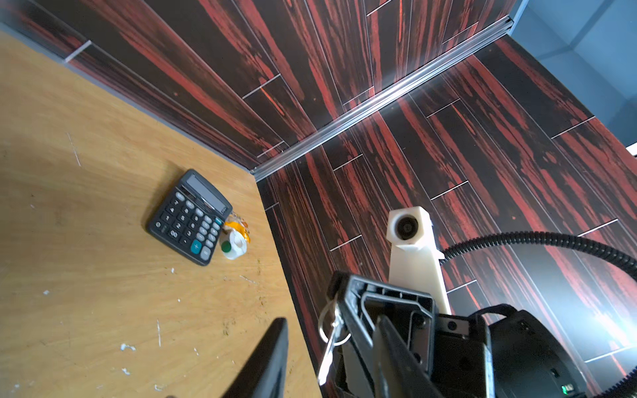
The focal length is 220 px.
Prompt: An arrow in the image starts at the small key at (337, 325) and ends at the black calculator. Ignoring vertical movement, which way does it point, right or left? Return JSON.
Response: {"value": "left"}

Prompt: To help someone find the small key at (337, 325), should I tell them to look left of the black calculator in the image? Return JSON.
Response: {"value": "no"}

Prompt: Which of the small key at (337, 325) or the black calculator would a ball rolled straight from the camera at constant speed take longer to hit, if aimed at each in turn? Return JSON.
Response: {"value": "the black calculator"}

